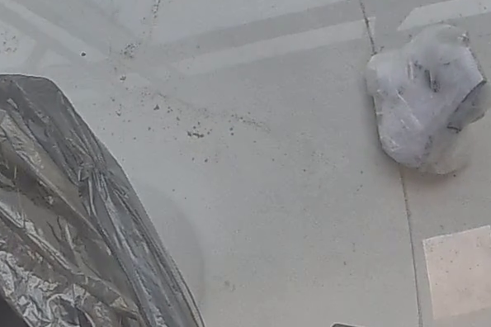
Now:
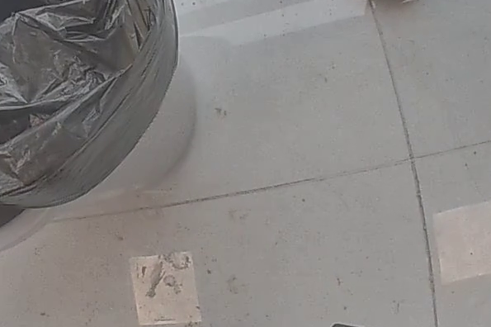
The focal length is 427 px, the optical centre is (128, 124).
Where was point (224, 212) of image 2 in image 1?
out of view
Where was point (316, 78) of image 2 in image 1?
[334, 260]
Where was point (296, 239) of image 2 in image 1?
out of view
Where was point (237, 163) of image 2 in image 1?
out of view
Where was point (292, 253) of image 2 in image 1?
out of view
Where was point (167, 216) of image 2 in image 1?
out of view
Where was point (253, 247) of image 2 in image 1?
out of view
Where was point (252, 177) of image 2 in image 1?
out of view
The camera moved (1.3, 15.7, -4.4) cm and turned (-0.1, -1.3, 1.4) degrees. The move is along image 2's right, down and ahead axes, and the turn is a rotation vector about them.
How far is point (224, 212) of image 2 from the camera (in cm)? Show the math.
Same point in image 1: out of view, so can't triangulate
Depth by eye ≈ 40.6 cm
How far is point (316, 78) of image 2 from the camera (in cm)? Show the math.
Same point in image 1: (334, 260)
Lens distortion: too large to triangulate
Depth by eye ≈ 38.2 cm
